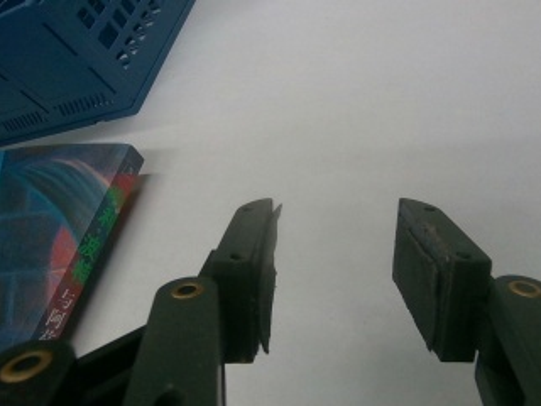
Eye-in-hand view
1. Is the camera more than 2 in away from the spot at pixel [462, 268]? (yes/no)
Yes.
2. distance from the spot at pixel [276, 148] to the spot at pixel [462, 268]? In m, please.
0.157 m.
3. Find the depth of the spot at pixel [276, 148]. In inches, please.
8.5 in.
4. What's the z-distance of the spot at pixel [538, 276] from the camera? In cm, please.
12.1 cm.
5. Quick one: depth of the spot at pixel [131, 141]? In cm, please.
28.9 cm.
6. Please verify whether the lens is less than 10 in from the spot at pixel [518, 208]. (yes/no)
Yes.
